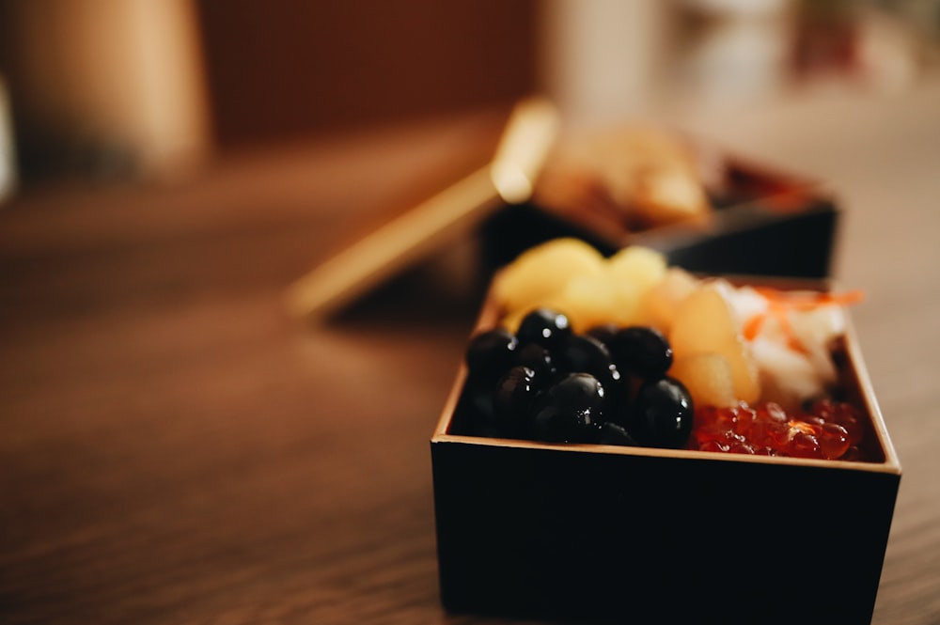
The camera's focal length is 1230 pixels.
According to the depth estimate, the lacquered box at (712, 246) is 316 mm from the camera.
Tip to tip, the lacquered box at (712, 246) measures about 95 mm.
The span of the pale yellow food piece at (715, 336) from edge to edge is 14 mm.
